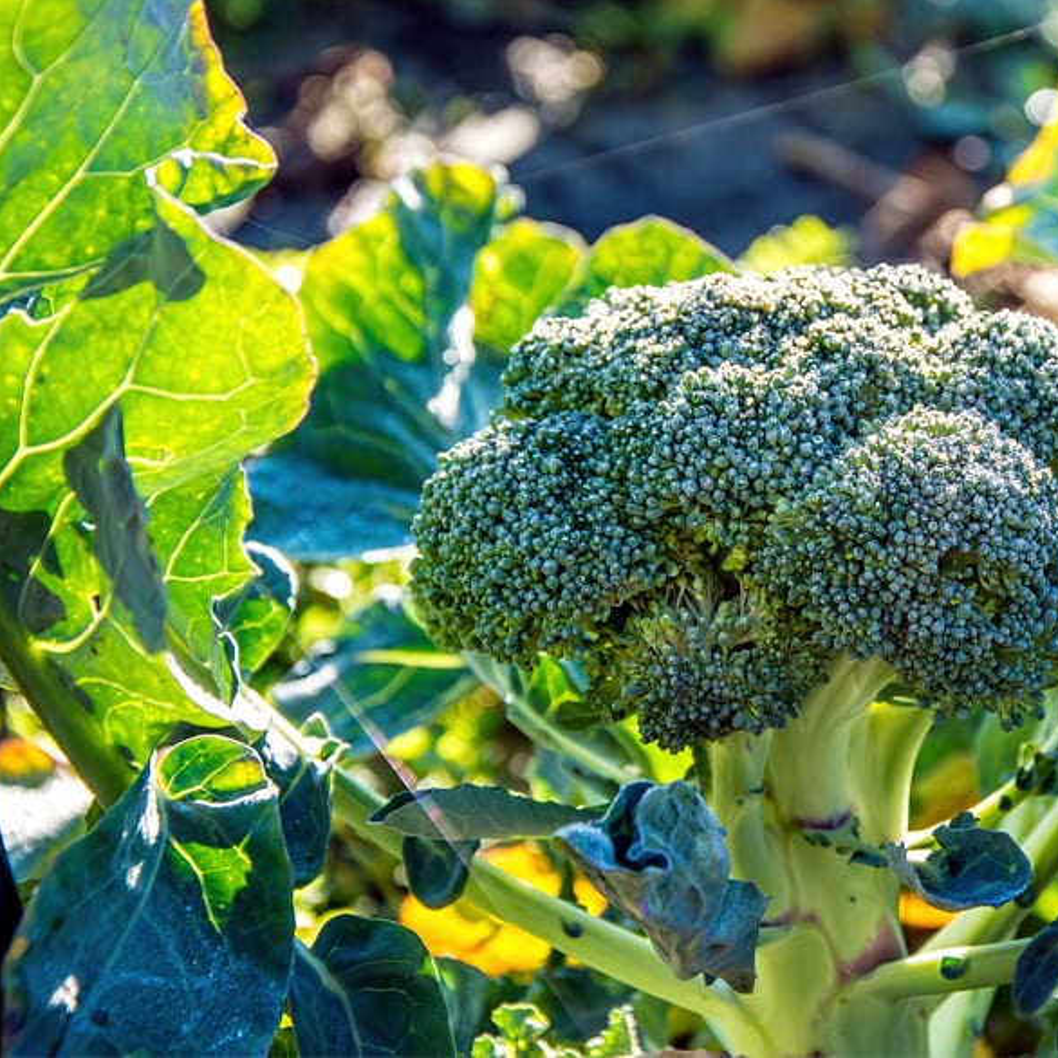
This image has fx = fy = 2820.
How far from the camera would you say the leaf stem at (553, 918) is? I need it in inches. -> 24.7 inches
